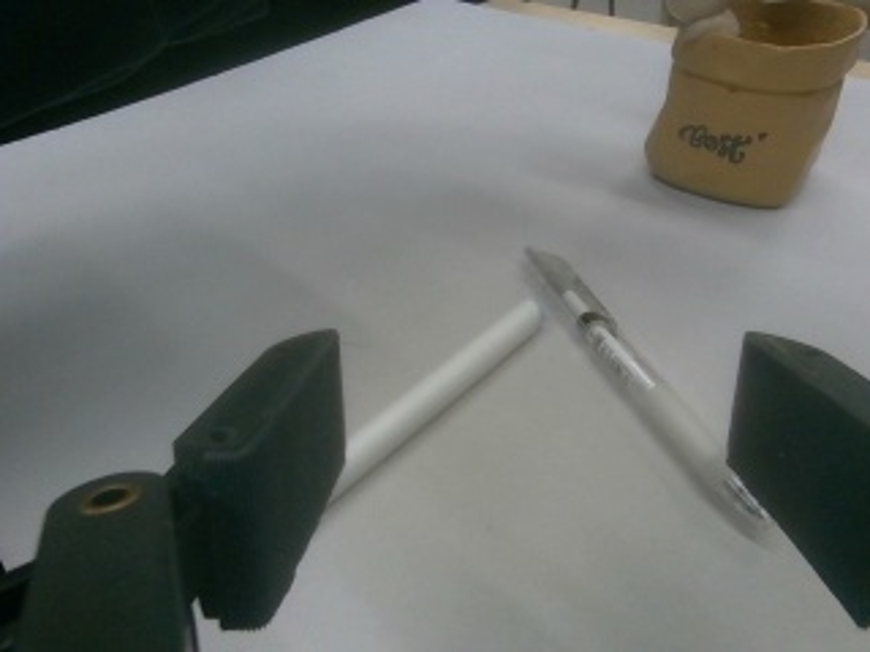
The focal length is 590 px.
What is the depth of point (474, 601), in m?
0.159
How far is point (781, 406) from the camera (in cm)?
8.7
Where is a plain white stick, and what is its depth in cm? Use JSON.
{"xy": [477, 359], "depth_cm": 21.3}
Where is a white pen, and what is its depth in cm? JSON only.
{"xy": [678, 427], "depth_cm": 19.2}
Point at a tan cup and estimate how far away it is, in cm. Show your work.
Pixel: (740, 126)
Edge pixels: (672, 71), (834, 117)
Span in pixels = sqrt((834 - 672)^2 + (117 - 71)^2) = 168 px
Actual span ≈ 7.4 cm
Distance from the camera = focal length * actual span / span in pixels = 590 * 7.4 / 168 = 26.0 cm
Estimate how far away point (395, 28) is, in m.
0.532
